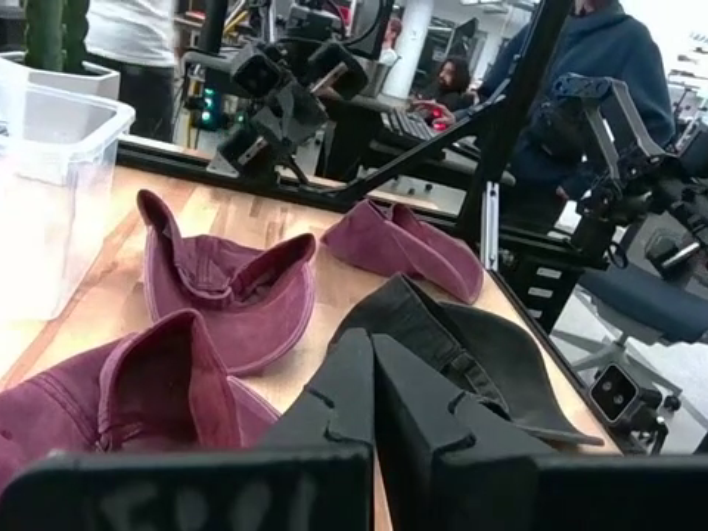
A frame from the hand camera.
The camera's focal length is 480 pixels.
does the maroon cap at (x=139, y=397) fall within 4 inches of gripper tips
no
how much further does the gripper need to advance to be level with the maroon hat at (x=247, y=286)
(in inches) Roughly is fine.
13 inches ahead.
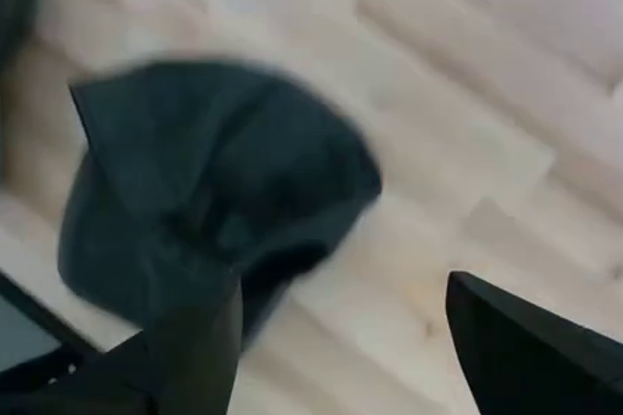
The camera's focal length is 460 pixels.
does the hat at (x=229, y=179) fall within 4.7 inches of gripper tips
no
